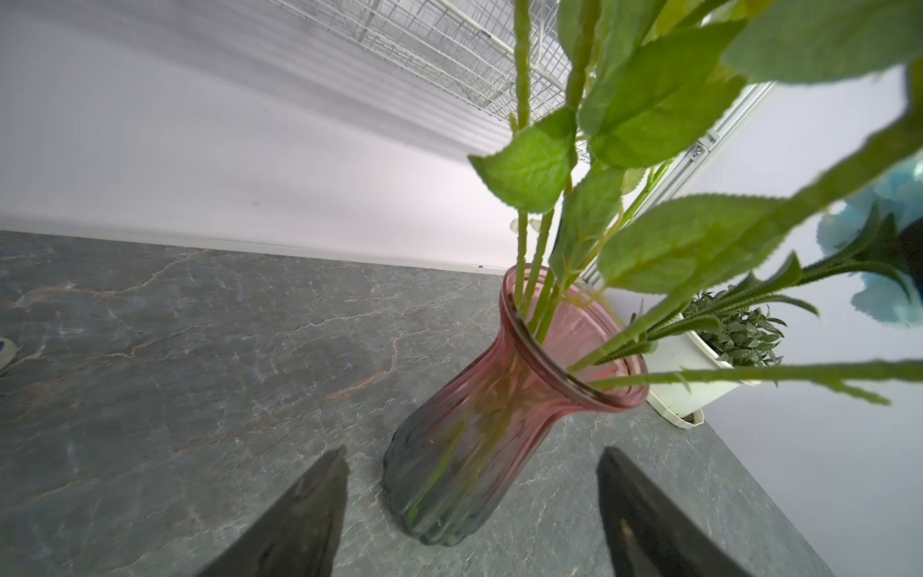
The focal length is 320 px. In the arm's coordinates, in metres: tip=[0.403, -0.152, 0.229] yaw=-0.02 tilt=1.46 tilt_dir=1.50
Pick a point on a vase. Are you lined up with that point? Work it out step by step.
Vase: pixel (464, 449)
Where the gripper would land if lowered straight down: below the image
Offset right in the image ≈ 0.048 m
Offset up in the image ≈ 0.068 m
Image right, in the arm's axes = (cos(yaw), sin(yaw)) = (cos(-0.02), sin(-0.02)) = (1.000, -0.020)
Image up, in the arm's axes = (-sin(yaw), cos(yaw)) = (0.020, 1.000)
Move = offset right × image right + offset up × image up = 0.048 × (1.000, -0.020) + 0.068 × (0.020, 1.000) = (0.049, 0.067) m
Target = tip + move = (0.403, -0.152) + (0.049, 0.067) = (0.452, -0.085) m
Length of the move = √(0.049² + 0.067²) = 0.083 m
Lined up (within 0.02 m)? 0.083 ≥ 0.02, so no
